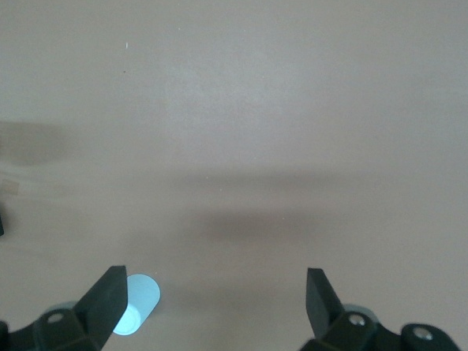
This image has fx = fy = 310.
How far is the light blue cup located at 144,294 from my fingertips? 429 millimetres
